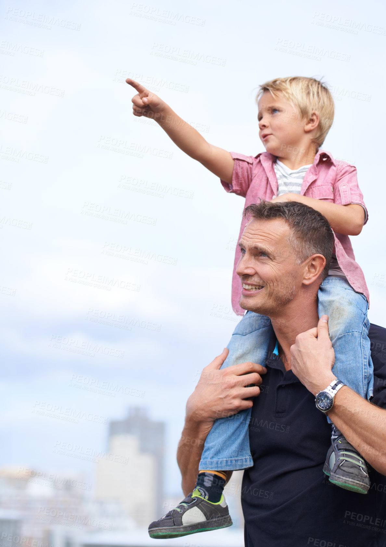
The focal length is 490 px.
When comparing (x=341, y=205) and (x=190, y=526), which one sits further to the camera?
(x=341, y=205)

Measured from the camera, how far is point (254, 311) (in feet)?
7.59

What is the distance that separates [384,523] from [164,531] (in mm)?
922

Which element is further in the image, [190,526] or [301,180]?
[301,180]

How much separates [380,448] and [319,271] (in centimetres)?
89

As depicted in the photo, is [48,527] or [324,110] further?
[48,527]

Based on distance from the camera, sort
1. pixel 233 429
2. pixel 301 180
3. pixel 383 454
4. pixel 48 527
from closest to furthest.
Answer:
1. pixel 383 454
2. pixel 233 429
3. pixel 301 180
4. pixel 48 527

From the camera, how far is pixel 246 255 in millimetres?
2398

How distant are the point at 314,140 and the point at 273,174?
13.7 inches

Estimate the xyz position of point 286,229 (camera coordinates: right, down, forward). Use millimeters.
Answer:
(451, -213, 2375)

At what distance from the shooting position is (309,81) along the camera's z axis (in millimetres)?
2941

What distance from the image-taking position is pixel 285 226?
238 centimetres

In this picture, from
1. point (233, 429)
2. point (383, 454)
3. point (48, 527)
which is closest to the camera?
point (383, 454)

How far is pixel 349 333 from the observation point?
2127 millimetres

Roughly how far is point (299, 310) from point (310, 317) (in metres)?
0.07

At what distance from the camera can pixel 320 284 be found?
244 cm

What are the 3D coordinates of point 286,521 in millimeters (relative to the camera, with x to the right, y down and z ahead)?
(399, 1059, 2098)

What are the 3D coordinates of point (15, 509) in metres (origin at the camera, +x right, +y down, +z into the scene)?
(-9.67, 12.86, 26.78)

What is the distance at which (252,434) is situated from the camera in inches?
91.5

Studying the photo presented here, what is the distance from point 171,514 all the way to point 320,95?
240cm

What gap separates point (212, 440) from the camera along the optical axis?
2.31 meters

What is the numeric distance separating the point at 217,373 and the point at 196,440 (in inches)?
14.6

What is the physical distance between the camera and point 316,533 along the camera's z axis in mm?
2049
